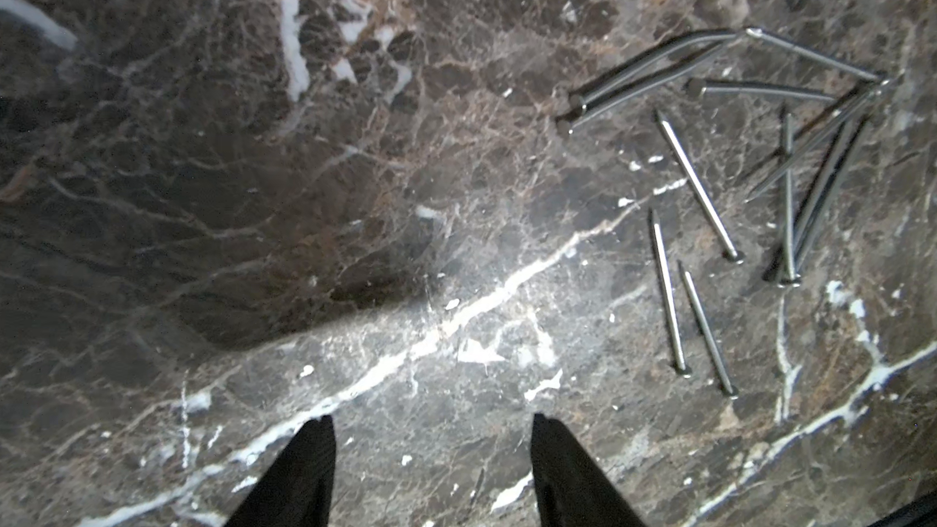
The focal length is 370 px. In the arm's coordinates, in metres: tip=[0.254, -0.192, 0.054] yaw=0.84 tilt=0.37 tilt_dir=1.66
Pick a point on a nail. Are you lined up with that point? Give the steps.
Nail: pixel (734, 255)
Going straight down, the gripper lands at: (405, 351)
Offset right in the image ~ 0.142 m
Offset up in the image ~ 0.025 m
Image right, in the arm's axes = (cos(yaw), sin(yaw)) = (cos(0.84), sin(0.84)) = (0.667, 0.745)
Image up, in the arm's axes = (-sin(yaw), cos(yaw)) = (-0.745, 0.667)
Move = offset right * image right + offset up * image up = 0.142 * (0.667, 0.745) + 0.025 * (-0.745, 0.667) = (0.076, 0.122) m
New position = tip + move = (0.254, -0.192) + (0.076, 0.122) = (0.330, -0.070) m
Distance to move = sqrt(0.076**2 + 0.122**2) = 0.144 m
Lined up (within 0.02 m)? 0.144 >= 0.02, so no
